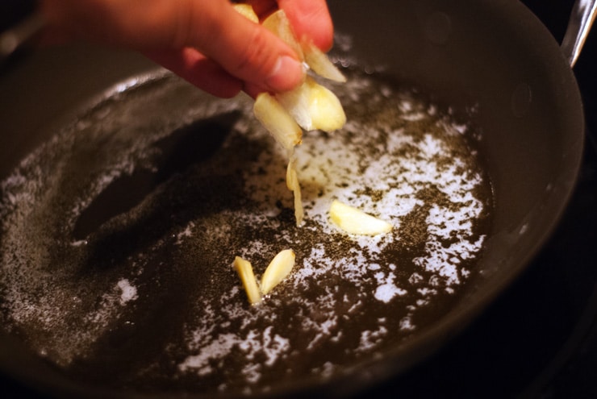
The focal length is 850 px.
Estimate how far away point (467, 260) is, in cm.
25.9
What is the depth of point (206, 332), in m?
0.250
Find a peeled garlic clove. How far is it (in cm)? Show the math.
Pixel: (313, 106)
Endpoints: (278, 93), (345, 122)
Size in the image = √((345 - 278)² + (122 - 93)²) = 73 px
Actual size ≈ 2.3 cm
Distance = focal length × actual size / size in the image = 850 × 2.3 / 73 = 26.8 cm
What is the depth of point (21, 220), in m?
0.291
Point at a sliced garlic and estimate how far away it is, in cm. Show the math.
Pixel: (294, 189)
Endpoints: (290, 155), (300, 224)
Size in the image = √((300 - 290)² + (224 - 155)²) = 70 px
Actual size ≈ 2.2 cm
Distance = focal length × actual size / size in the image = 850 × 2.2 / 70 = 26.7 cm
